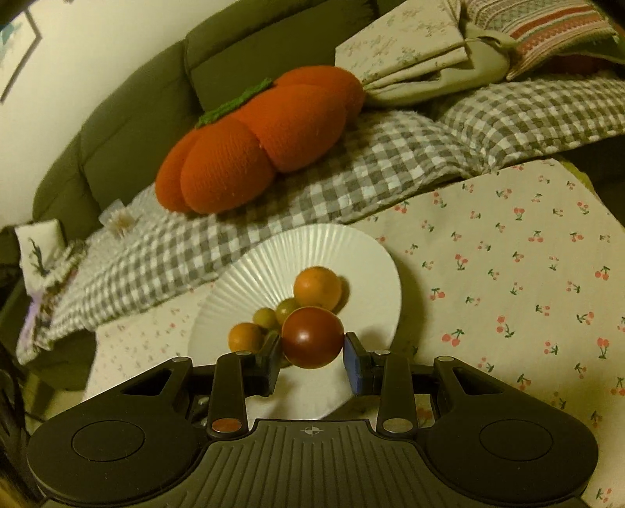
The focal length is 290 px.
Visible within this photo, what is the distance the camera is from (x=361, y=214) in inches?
12.65

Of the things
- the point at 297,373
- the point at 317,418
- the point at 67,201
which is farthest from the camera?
the point at 67,201

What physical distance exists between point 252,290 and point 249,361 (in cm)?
21.6

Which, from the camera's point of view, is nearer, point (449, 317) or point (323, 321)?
point (323, 321)

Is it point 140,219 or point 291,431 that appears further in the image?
point 140,219

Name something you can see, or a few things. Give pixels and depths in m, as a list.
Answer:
- dark red tomato (313, 343): 0.133 m

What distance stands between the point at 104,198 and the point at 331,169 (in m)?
0.990

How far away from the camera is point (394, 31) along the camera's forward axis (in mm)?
398

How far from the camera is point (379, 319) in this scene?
0.211 metres

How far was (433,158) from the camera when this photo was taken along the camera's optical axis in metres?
0.297

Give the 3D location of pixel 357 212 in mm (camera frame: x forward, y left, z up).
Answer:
(323, -50, 66)

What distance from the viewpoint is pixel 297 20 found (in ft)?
1.851

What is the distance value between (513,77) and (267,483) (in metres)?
0.554

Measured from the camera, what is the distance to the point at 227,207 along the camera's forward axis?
0.356 meters

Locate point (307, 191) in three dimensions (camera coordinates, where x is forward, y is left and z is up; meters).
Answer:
(0.359, 0.008, 0.099)

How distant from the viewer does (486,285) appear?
217mm

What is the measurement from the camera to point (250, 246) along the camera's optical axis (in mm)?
364

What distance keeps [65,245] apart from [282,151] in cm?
119.3
